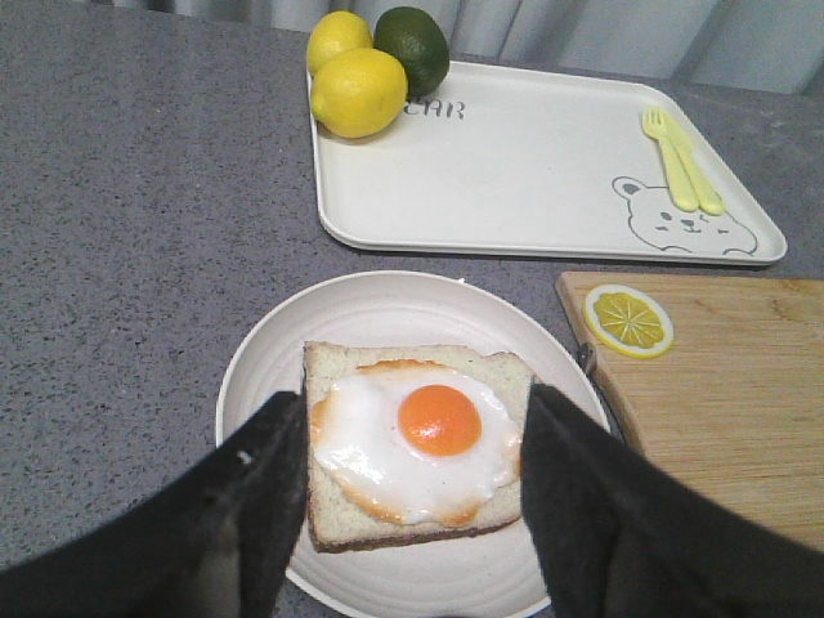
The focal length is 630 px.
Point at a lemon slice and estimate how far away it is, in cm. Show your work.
Pixel: (625, 318)
Endpoints: (585, 299), (672, 343)
Apparent size = √((672 − 585)² + (343 − 299)²) = 97 px
Actual size ≈ 5.9 cm
Depth = focal length × actual size / apparent size = 630 × 5.9 / 97 = 38.3 cm
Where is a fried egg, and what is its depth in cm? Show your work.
Pixel: (419, 443)
Endpoints: (354, 372), (478, 508)
Apparent size = √((478 − 354)² + (508 − 372)²) = 184 px
Actual size ≈ 8.9 cm
Depth = focal length × actual size / apparent size = 630 × 8.9 / 184 = 30.5 cm
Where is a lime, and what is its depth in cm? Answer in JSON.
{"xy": [407, 32], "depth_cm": 53.0}
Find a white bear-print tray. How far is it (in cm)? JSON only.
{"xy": [516, 161], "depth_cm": 54.1}
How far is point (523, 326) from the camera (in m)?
0.375
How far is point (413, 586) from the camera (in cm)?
28.2
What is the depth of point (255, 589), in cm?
8.6
